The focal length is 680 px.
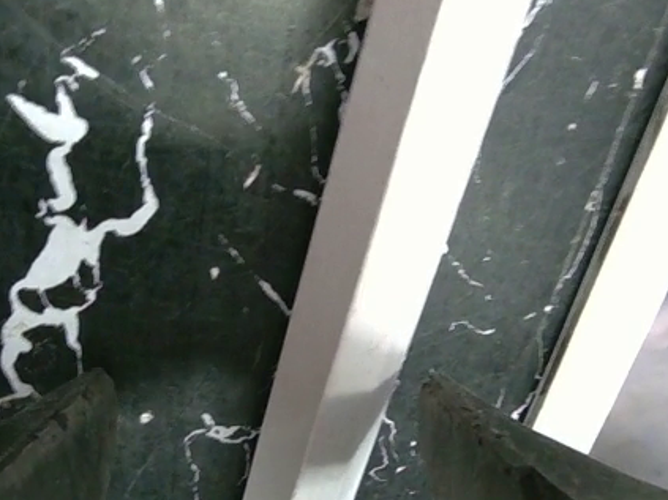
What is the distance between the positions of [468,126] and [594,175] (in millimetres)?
53

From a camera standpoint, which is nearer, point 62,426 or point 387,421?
point 62,426

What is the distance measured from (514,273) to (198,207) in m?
0.08

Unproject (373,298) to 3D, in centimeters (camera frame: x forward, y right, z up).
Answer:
(13.6, 0.8, -1.0)

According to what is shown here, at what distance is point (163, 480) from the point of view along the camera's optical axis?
0.16m

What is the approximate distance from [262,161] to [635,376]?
133 millimetres

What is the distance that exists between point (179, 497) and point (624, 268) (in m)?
0.13

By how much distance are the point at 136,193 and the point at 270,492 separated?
0.08 metres

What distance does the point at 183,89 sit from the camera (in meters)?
0.12

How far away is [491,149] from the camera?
15.4cm

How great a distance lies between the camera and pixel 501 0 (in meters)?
0.12

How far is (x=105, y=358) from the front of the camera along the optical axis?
0.465 feet

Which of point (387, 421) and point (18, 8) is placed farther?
point (387, 421)

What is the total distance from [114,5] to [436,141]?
0.06 m

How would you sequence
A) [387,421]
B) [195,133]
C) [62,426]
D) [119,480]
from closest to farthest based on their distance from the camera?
[62,426] < [195,133] < [119,480] < [387,421]

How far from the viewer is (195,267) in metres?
0.14

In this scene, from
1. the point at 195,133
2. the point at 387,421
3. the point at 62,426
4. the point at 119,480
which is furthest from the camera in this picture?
the point at 387,421

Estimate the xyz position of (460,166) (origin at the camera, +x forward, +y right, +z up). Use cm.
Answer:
(13.2, 2.3, 1.5)

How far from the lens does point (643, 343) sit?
19.7cm

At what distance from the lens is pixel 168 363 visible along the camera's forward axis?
14.8 centimetres

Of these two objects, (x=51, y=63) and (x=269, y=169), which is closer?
(x=51, y=63)

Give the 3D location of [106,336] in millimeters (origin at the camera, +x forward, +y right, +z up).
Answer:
(140, -48, -18)

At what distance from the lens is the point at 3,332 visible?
5.15 inches
